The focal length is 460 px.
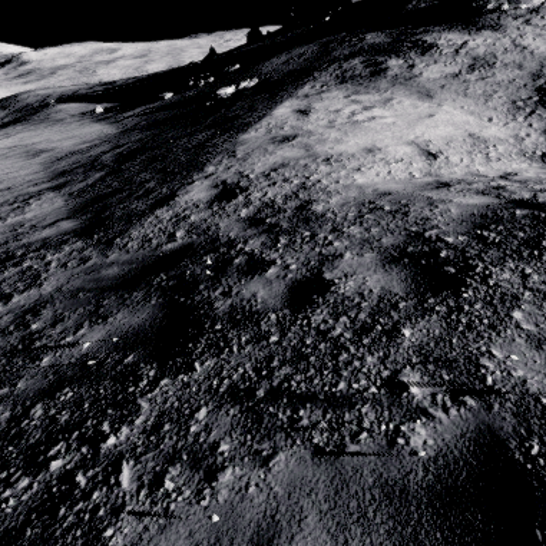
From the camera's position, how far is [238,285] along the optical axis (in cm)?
422

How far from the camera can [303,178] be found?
24.7ft

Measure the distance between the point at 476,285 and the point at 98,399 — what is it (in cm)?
286

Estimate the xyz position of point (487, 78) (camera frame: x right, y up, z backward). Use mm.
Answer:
(6612, 5996, -15274)

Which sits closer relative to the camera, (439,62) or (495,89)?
(495,89)

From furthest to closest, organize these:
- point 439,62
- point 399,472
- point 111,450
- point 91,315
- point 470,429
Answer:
point 439,62
point 91,315
point 111,450
point 470,429
point 399,472

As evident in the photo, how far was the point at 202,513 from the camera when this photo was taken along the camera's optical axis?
1.96 metres

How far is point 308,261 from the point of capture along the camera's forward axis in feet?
14.8

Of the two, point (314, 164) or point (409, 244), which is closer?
point (409, 244)

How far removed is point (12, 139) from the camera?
64.1 feet

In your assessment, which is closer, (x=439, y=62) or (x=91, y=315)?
(x=91, y=315)

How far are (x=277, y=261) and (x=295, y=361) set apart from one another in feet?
5.95

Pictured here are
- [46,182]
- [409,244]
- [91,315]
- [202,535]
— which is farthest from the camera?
[46,182]

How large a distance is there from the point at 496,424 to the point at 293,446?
99 centimetres

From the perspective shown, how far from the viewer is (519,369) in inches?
104

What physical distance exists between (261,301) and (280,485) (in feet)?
6.36

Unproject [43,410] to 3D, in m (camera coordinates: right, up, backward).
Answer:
(-1.50, -0.90, -2.84)

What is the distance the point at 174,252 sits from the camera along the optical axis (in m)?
5.37

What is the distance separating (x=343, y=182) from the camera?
719 centimetres

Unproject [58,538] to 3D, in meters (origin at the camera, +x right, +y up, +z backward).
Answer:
(-0.98, -1.20, -1.93)

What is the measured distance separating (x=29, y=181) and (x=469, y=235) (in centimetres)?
1059

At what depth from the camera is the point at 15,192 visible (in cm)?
1018

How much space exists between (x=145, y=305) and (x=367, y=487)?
8.90 feet
